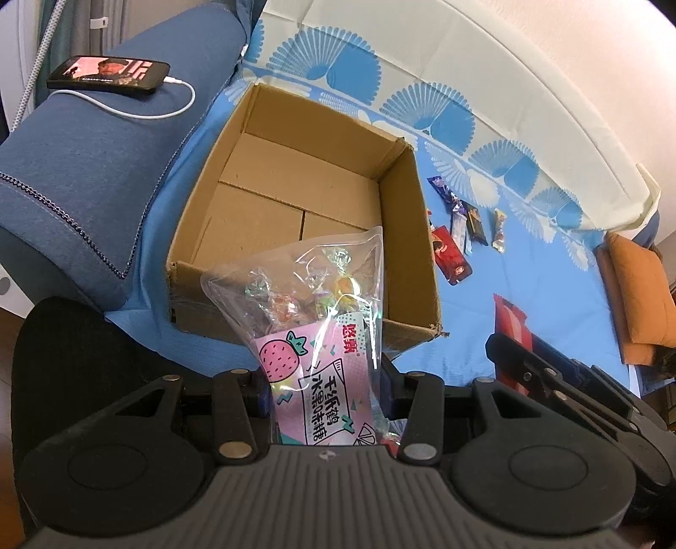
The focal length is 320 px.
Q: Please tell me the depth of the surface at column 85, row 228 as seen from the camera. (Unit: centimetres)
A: 21.9 centimetres.
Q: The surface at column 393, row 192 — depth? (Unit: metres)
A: 0.498 metres.
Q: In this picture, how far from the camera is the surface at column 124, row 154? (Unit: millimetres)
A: 258 millimetres.
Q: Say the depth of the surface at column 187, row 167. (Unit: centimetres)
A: 43.6 centimetres.
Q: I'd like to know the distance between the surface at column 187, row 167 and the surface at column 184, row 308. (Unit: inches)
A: 10.4 inches.
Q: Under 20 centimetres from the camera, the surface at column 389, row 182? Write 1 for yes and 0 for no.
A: 0
